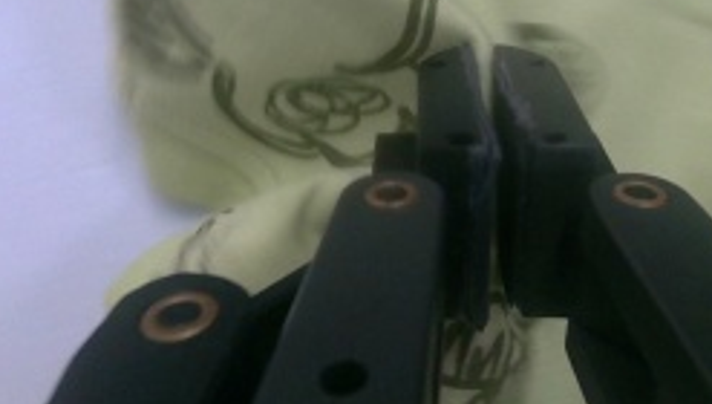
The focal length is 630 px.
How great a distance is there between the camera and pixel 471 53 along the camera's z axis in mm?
103

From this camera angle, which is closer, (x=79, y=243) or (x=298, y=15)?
(x=298, y=15)

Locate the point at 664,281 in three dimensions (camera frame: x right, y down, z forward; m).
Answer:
(0.030, 0.008, 0.058)

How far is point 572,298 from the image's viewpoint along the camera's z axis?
83 millimetres

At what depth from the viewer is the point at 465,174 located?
79 mm

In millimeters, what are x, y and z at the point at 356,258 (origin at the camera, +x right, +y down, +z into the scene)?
(0, 6, 66)

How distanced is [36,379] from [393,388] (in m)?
0.111

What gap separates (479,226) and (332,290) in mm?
29

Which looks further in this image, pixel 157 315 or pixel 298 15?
pixel 298 15

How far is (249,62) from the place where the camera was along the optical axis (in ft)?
0.364

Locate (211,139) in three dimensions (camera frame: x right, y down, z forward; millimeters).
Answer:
(-27, -12, 122)

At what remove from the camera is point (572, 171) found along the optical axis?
76 mm

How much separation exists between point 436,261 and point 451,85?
0.123ft

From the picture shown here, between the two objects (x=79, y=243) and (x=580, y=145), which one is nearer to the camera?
(x=580, y=145)

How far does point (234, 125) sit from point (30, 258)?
5.9cm

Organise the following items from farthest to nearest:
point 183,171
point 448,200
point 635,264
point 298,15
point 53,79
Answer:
point 53,79 > point 183,171 > point 298,15 > point 448,200 > point 635,264

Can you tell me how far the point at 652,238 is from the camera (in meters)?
0.063

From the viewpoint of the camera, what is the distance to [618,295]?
0.064m

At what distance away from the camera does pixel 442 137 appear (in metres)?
0.081

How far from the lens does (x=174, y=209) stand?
0.141m

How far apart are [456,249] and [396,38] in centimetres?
4.0

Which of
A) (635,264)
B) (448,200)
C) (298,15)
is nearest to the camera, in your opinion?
(635,264)
